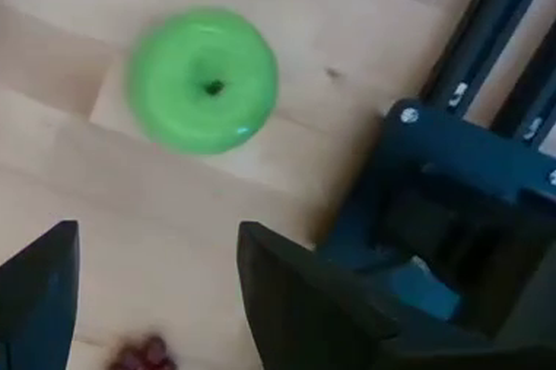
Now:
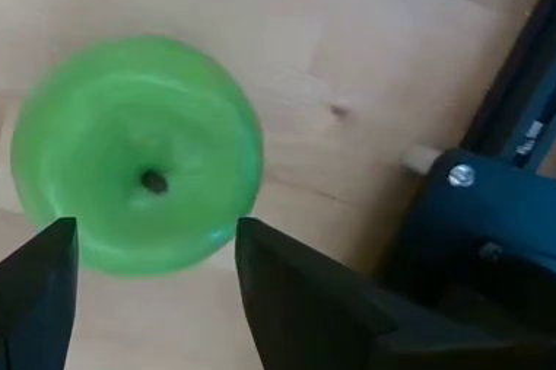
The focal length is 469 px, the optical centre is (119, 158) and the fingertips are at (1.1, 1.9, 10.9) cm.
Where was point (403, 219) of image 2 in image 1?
[371, 146]
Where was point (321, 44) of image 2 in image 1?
[322, 27]
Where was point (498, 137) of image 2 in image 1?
[437, 93]
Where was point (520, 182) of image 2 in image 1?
[450, 123]
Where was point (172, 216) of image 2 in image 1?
[225, 111]
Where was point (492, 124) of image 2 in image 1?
[435, 85]
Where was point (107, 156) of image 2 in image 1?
[186, 73]
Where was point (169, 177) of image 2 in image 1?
[222, 87]
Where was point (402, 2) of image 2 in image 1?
[374, 2]
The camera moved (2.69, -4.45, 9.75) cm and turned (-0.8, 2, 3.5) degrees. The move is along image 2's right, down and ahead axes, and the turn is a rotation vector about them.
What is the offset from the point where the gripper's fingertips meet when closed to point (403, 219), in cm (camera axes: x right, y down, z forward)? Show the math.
Match in image 1: (371, 146)
Lens distortion: small
With the camera's turn undone = (371, 146) rotated by (0.8, -2, -3.5) degrees = (349, 125)
Disparity in y = 125 − 219 = -94 px
Pixels from centre = 125 − 158 = -33 px
Depth = (focal length × move down − pixels from centre × move ahead) / disparity = (469 × (-4.45) − (-33) × 9.75) / (-94) = (-2087.05 − (-321.75)) / (-94) = -1765.3 / (-94) = 18.8 cm
Right of the camera = (x − centre x) × depth / focal length = (403 − 119) × 18.8 / 469 = 11.4 cm
Down from the camera = (y − centre y) × depth / focal length = (219 − 158) × 18.8 / 469 = 2.4 cm
From the fingertips = (right, down, depth) − fingertips = (11.4, 2.4, 18.8) − (1.1, 1.9, 10.9) = (10.3, 0.5, 7.9) cm
Between the fingers? no
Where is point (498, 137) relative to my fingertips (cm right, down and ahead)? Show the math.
Match in image 1: (437, 93)
Lens distortion: small
With the camera's turn undone = (437, 93) rotated by (0.8, -2, -3.5) degrees = (410, 69)
Disparity in x = 410 − 498 = -88 px
Pixels from centre = 410 − 119 = 291 px
Depth = (focal length × move right − pixels from centre × move ahead) / disparity = (469 × 2.69 − 291 × 9.75) / (-88) = (1261.61 − 2837.25) / (-88) = -1575.64 / (-88) = 17.9 cm
Right of the camera ≈ 14.7 cm
Down from the camera ≈ -0.8 cm
From the fingertips = (right, down, depth) − fingertips = (14.7, -0.8, 17.9) − (1.1, 1.9, 10.9) = (13.6, -2.7, 7.0) cm
Between the fingers? no
